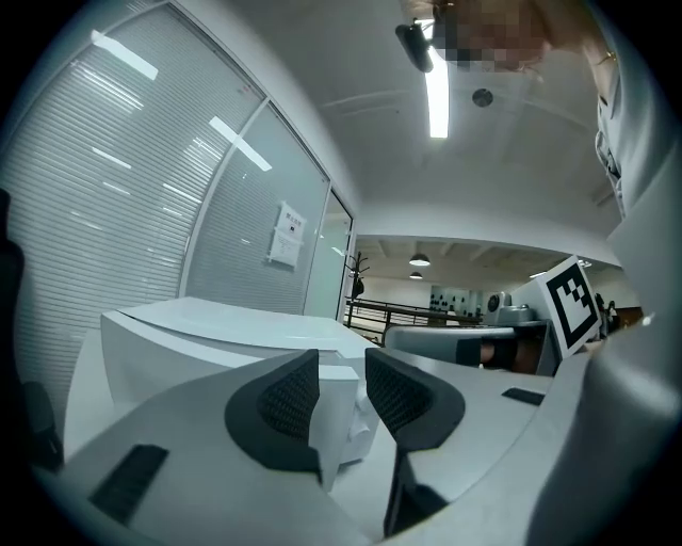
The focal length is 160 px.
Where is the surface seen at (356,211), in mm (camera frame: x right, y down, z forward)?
(222, -955, 2522)

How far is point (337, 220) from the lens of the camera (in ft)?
6.932

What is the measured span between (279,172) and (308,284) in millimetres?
1031

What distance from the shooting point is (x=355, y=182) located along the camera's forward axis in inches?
94.20

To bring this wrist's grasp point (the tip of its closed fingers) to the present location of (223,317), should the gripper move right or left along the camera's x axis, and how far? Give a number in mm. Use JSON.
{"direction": "left", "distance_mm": 244}

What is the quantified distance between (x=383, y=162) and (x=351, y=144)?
0.709 meters

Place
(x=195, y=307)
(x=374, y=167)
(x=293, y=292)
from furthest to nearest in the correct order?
(x=374, y=167) > (x=293, y=292) > (x=195, y=307)

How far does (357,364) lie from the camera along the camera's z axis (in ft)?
0.727

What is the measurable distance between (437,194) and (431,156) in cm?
76.3

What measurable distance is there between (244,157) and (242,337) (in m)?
1.110

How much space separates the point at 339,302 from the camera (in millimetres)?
2352

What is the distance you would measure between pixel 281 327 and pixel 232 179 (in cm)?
95.6

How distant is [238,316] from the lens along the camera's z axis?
309 mm

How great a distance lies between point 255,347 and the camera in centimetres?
19.4

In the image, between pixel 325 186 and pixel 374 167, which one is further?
pixel 374 167

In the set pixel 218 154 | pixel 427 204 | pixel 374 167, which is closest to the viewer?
pixel 218 154

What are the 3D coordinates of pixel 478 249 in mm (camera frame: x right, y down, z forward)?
(3741, -585, 3627)

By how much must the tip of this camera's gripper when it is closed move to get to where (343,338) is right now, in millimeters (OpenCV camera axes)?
(-6, 84, 198)

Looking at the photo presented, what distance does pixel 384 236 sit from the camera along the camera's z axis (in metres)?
2.458

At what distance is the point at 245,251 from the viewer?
0.922 metres

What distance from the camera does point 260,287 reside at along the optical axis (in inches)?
41.45

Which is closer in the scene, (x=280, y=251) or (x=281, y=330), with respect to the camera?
(x=281, y=330)

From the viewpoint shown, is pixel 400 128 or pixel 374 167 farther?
pixel 374 167

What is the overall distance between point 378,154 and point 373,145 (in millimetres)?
231

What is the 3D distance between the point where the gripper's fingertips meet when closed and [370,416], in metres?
0.218

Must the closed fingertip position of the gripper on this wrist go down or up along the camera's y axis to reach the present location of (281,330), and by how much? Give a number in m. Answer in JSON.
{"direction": "down", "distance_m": 0.060}

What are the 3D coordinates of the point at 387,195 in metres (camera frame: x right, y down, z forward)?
(0.762, -1.278, 2.555)
